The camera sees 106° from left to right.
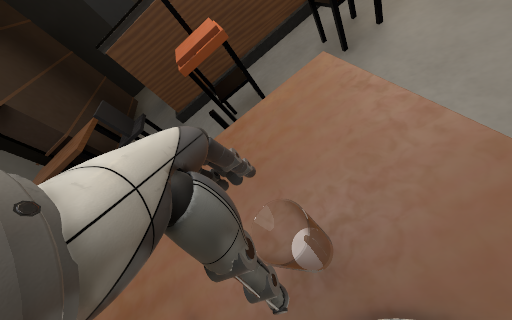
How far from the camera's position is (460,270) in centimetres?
19.9

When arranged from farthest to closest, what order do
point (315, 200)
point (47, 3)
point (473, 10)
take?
point (47, 3) → point (473, 10) → point (315, 200)

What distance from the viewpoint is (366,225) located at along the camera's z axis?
0.263 meters

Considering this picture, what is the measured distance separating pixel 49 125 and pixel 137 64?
1.249 m

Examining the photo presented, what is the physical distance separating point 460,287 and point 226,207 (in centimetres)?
26.0

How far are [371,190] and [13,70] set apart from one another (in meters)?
3.768

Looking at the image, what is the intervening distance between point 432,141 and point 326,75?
266 millimetres

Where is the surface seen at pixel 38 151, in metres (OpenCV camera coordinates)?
(-2.605, -0.102, 2.347)

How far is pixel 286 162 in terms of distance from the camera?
0.391m

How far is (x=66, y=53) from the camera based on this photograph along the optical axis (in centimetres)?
323.6

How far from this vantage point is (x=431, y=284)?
8.07 inches

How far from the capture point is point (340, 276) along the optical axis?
25.0 centimetres

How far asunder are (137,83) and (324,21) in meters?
5.085

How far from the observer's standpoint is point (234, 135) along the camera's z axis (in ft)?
1.757

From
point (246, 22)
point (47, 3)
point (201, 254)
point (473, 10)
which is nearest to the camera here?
point (201, 254)

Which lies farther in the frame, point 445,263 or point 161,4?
point 161,4

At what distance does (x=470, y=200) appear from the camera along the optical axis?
221 mm

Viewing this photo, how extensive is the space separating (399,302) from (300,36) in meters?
2.514

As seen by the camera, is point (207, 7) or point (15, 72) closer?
point (207, 7)

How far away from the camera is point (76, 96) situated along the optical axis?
112.09 inches

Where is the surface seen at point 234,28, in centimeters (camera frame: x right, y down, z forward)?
(-24.4, -148.9, 221.9)

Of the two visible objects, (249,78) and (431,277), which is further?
(249,78)

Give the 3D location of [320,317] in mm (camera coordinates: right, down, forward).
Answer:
(79, 193, 240)
